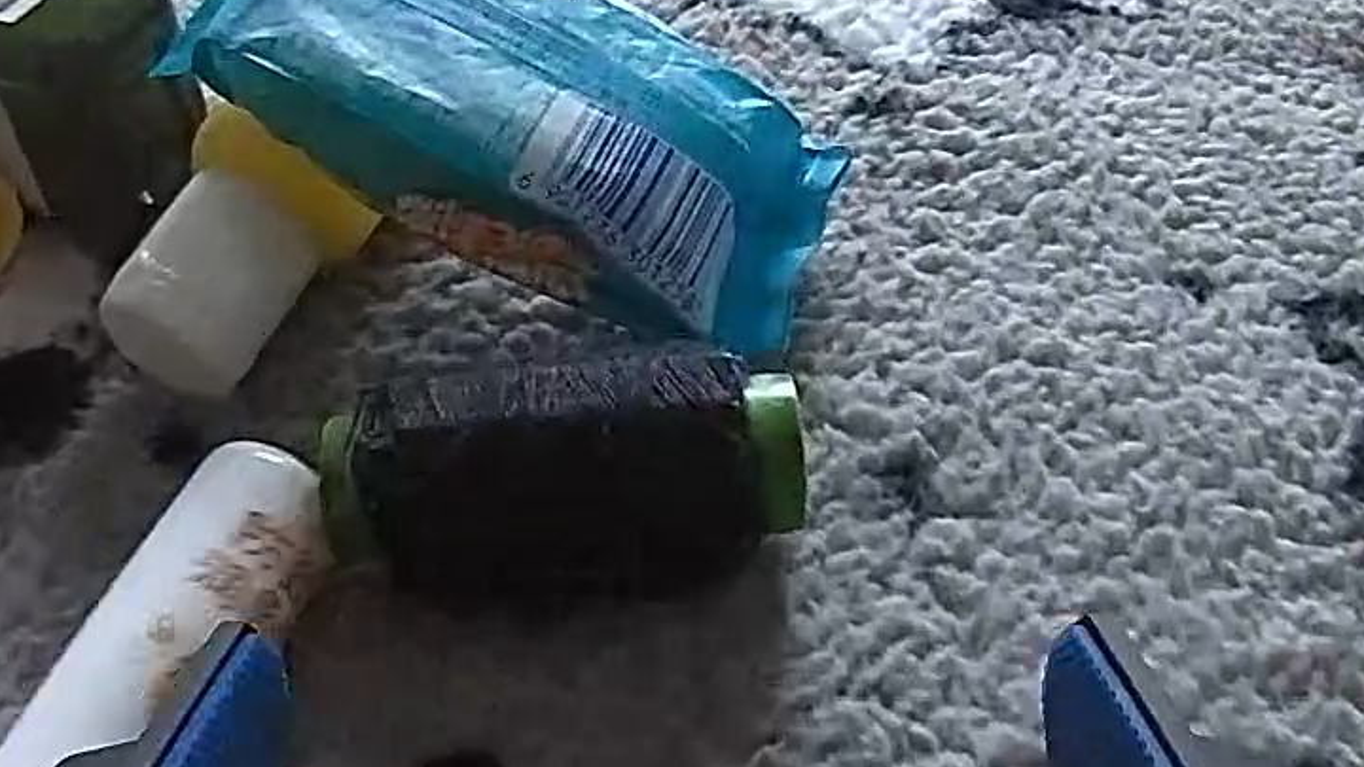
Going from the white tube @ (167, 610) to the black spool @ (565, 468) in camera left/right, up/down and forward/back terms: 4 centimeters to the right, 2 centimeters up and 1 centimeter forward.
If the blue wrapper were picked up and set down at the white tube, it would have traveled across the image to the left.
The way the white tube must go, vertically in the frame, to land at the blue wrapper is up.
